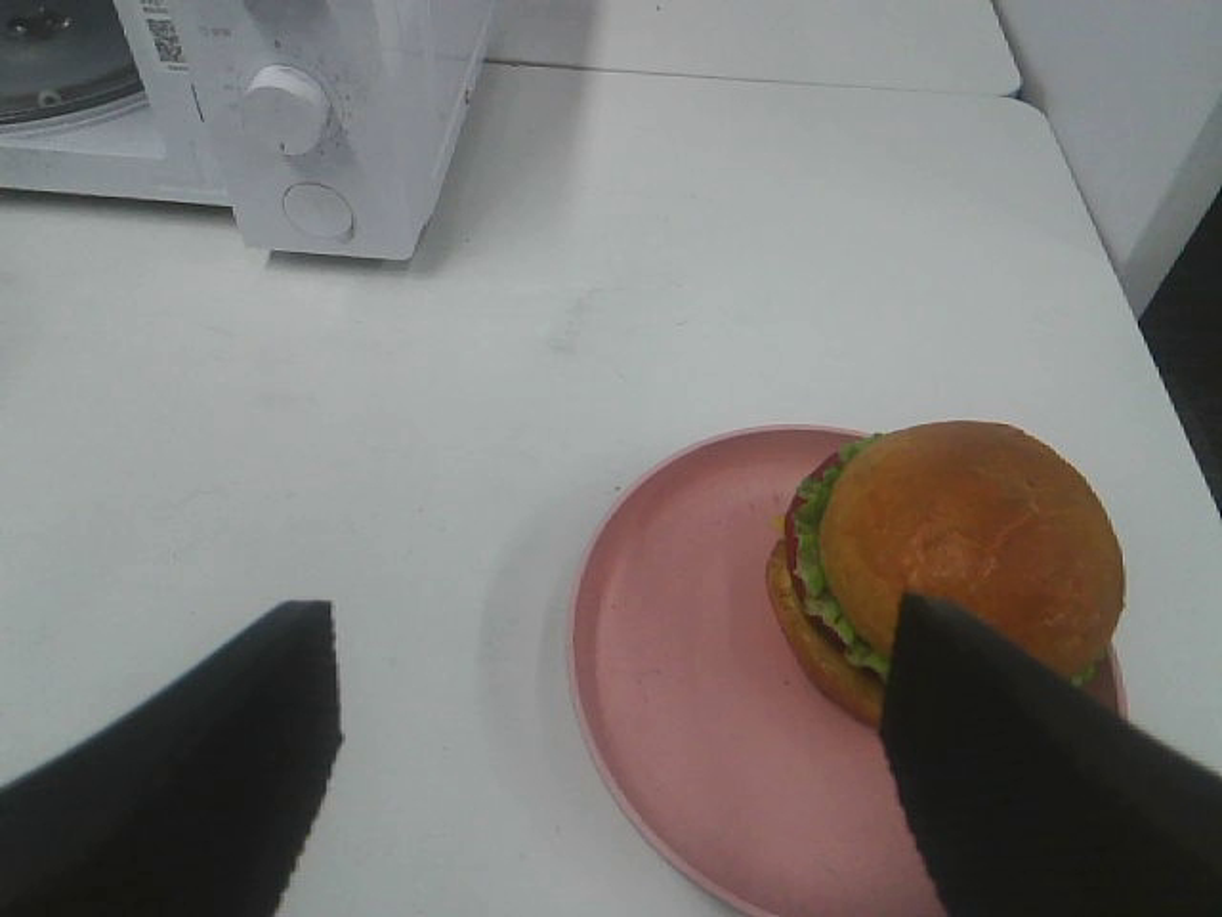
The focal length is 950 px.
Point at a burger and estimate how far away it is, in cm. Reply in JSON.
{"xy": [955, 543], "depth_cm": 30.4}
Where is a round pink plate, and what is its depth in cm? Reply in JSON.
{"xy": [678, 669], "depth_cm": 37.8}
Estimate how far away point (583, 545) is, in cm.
42.3
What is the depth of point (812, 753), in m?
0.36
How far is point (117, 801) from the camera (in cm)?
7.3
